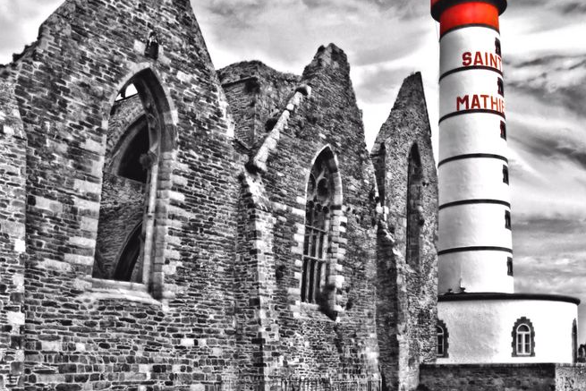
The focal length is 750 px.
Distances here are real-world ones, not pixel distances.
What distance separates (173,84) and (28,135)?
3604mm

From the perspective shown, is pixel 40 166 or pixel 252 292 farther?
pixel 252 292

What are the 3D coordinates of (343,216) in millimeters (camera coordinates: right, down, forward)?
(1292, 522, 19033)

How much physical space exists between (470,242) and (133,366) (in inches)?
744

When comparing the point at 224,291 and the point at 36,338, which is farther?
the point at 224,291

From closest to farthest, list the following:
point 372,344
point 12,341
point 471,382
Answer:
1. point 12,341
2. point 372,344
3. point 471,382

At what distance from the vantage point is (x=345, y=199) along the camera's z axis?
19.2 m

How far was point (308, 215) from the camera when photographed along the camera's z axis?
18523 millimetres

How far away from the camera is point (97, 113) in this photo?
1294 cm

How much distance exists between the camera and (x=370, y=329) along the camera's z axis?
19371mm

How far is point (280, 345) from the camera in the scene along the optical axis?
1567cm

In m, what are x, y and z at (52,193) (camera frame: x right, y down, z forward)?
(-3.90, -0.03, 11.93)

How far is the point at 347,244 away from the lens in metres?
19.1

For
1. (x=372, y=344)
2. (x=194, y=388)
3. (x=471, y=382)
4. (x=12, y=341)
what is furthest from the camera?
(x=471, y=382)

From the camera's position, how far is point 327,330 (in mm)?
17596

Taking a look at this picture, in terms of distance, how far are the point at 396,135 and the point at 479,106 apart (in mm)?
4888

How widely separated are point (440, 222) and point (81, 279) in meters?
20.2

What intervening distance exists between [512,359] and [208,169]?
1613cm

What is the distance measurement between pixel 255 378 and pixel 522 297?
14.9 metres

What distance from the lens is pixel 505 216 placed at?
96.7ft

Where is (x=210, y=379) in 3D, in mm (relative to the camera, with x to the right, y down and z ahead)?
(-1590, 3557, 14365)

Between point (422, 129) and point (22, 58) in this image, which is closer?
point (22, 58)

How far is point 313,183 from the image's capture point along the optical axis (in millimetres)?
18758
